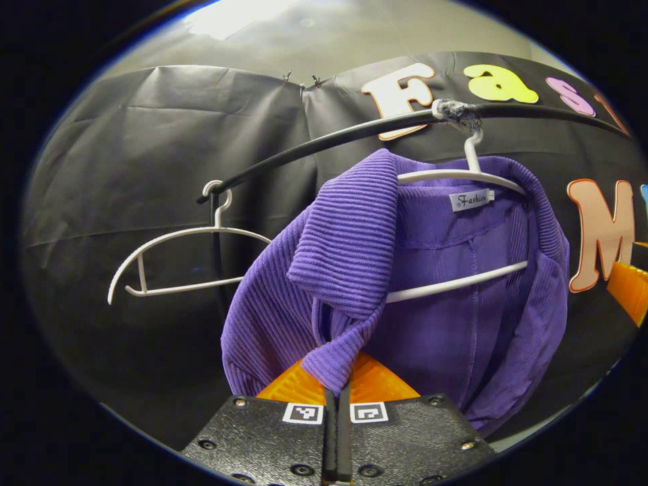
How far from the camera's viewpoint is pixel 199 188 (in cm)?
42.6

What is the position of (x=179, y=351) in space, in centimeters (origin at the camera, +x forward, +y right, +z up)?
(34.2, -32.9, -26.8)

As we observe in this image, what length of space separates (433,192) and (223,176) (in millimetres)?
488

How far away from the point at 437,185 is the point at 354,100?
2.252 ft

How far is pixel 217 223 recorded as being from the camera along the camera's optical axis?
1.048 feet

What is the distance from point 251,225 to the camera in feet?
1.663

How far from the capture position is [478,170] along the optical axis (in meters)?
0.132

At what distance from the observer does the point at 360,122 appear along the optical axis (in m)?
0.587

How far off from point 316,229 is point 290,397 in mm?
91

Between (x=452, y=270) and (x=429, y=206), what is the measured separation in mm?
59

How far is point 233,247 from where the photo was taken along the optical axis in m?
0.477

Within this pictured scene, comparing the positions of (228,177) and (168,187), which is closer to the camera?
(168,187)

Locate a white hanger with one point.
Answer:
[469,174]

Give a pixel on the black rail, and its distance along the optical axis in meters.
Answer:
(325, 141), 0.208 meters

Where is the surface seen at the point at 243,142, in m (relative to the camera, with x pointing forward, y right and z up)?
(0.518, -0.232, 0.322)

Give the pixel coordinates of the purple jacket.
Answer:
[445,324]

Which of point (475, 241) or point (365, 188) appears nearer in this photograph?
point (365, 188)

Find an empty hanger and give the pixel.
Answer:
(177, 260)

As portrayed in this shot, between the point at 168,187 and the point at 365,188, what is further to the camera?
the point at 168,187

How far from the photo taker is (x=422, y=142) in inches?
18.47

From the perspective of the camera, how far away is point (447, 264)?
0.475 ft
